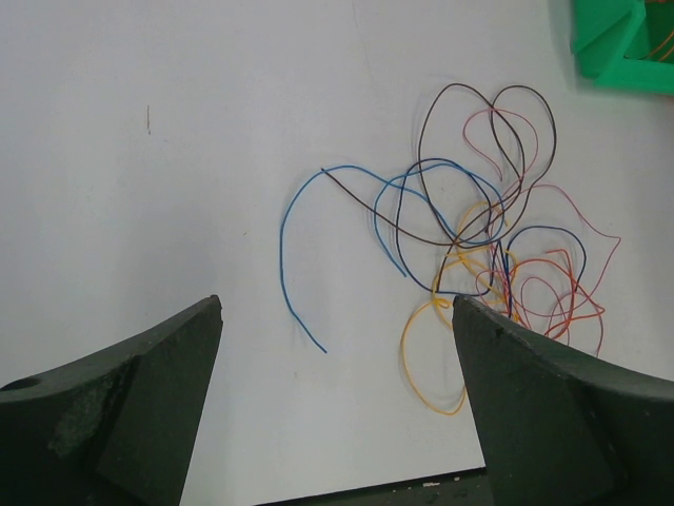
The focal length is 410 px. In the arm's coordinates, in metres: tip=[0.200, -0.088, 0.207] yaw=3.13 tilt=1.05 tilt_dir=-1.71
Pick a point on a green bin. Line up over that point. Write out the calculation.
Green bin: at (618, 32)
Spot straight below the gripper: (286, 315)
Offset right in the image ≈ 0.311 m
Offset up in the image ≈ 0.268 m
Image right, in the arm's axes = (cos(yaw), sin(yaw)) = (cos(3.13), sin(3.13)) = (-1.000, 0.012)
Image up, in the arm's axes = (-sin(yaw), cos(yaw)) = (-0.012, -1.000)
Move = offset right × image right + offset up × image up = 0.311 × (-1.000, 0.012) + 0.268 × (-0.012, -1.000) = (-0.314, -0.264) m
Goal = tip + move = (0.200, -0.088) + (-0.314, -0.264) = (-0.114, -0.352) m
Length of the move = √((-0.314)² + (-0.264)²) = 0.410 m
Already lined up (within 0.02 m)? 0.410 ≥ 0.02, so no
